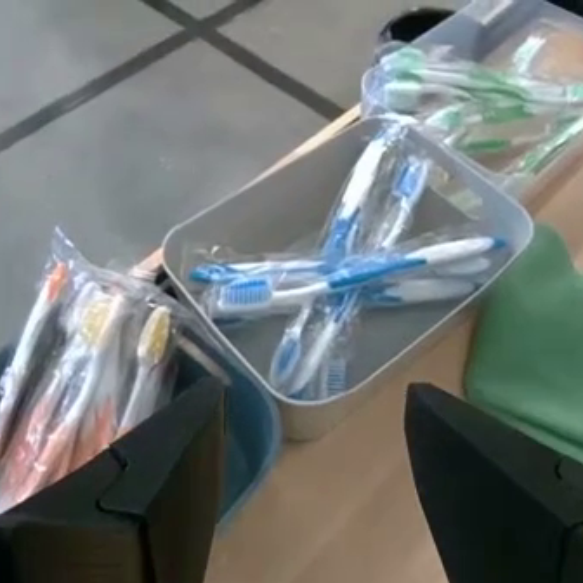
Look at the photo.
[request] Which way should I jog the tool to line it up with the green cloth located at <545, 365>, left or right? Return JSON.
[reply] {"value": "right"}
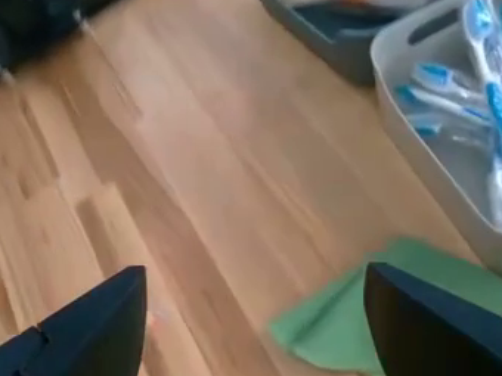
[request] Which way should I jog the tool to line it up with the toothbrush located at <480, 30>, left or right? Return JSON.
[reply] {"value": "right"}
